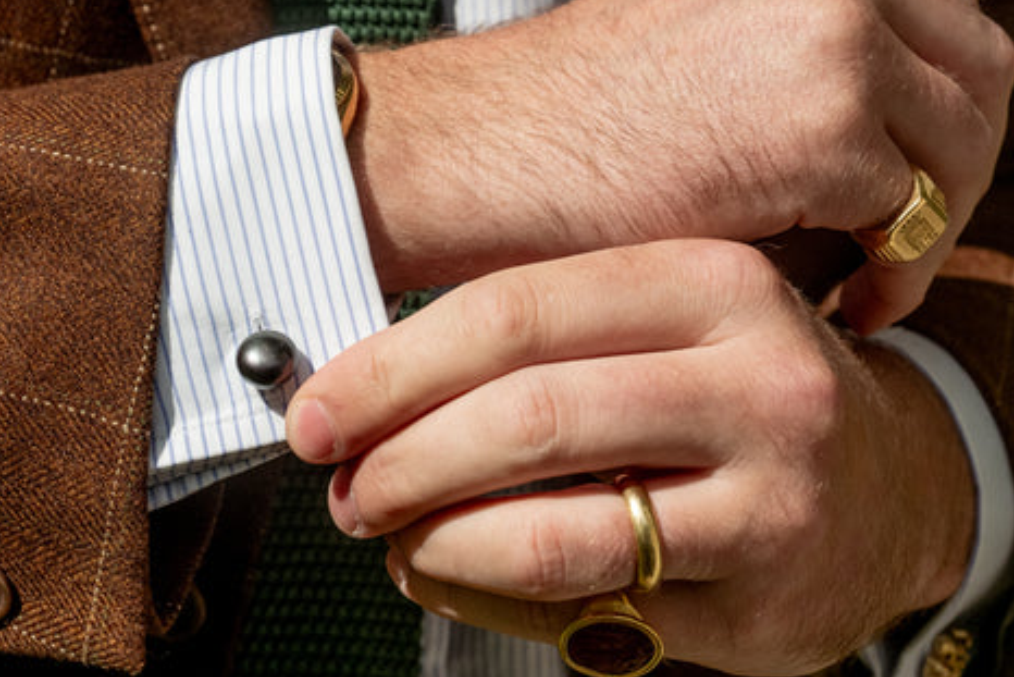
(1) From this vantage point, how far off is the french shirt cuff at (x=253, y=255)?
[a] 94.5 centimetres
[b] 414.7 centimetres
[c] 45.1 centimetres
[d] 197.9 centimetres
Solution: c
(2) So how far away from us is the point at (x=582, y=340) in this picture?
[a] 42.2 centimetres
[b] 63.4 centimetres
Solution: a
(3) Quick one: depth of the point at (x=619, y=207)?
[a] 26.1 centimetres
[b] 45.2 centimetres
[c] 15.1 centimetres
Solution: b
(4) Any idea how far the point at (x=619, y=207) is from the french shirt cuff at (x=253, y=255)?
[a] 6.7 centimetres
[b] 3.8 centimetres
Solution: a
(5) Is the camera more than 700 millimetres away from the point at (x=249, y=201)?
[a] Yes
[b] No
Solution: b
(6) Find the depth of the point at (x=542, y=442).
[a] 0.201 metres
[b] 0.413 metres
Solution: b
